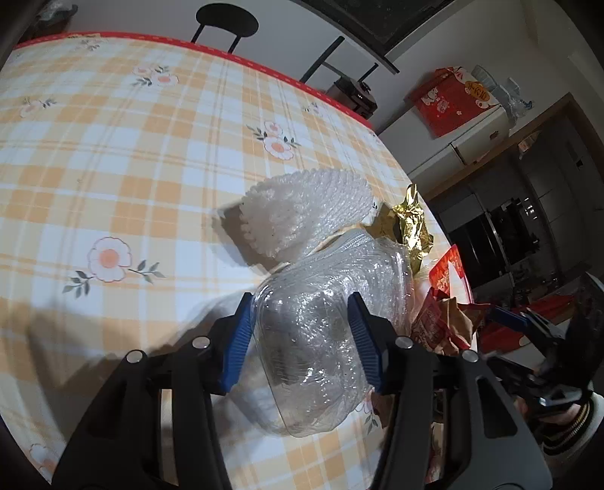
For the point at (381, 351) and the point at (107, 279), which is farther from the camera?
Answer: The point at (107, 279).
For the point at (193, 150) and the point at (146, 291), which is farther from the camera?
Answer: The point at (193, 150).
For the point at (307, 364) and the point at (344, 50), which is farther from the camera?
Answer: The point at (344, 50).
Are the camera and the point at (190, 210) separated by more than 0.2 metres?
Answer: Nope.
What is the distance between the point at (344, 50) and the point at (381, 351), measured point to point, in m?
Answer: ~1.505 metres.
